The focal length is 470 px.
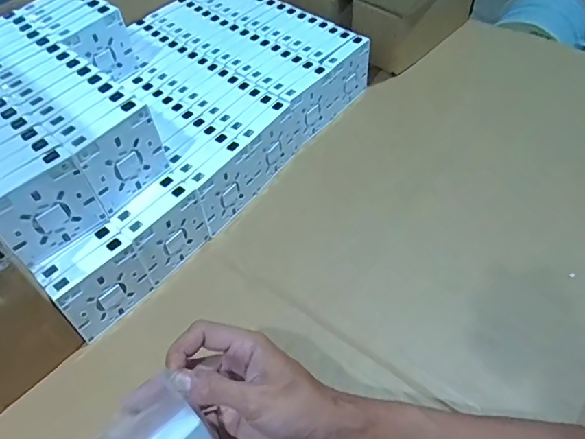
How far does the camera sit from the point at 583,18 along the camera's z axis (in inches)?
61.99

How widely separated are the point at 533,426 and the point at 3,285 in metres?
0.42

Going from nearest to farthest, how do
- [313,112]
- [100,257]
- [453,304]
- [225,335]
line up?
[225,335], [100,257], [453,304], [313,112]

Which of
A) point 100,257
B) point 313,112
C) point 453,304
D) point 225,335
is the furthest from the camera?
point 313,112

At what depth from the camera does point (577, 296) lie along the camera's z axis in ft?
1.61

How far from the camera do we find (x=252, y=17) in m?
0.72

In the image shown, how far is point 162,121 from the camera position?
57.8 centimetres

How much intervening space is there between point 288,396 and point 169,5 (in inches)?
25.71

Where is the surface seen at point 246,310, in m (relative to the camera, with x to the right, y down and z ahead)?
(-0.049, 0.097, 0.509)

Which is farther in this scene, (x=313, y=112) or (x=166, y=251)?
(x=313, y=112)

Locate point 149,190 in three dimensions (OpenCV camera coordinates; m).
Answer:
(-0.153, -0.031, 0.507)

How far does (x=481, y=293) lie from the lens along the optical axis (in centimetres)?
50.7

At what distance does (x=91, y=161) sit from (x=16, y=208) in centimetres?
7.4

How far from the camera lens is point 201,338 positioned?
0.35 meters

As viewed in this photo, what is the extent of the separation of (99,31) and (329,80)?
29.2 centimetres

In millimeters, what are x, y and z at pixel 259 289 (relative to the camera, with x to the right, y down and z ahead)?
(-36, 77, 521)

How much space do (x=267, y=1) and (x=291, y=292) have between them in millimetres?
485

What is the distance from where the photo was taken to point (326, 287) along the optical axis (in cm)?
52.3

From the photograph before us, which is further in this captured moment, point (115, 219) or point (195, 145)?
point (195, 145)

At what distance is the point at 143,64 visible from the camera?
2.166 ft

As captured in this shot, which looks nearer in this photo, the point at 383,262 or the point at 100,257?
the point at 100,257

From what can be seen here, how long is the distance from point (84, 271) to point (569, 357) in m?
0.47

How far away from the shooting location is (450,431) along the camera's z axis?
34.6cm
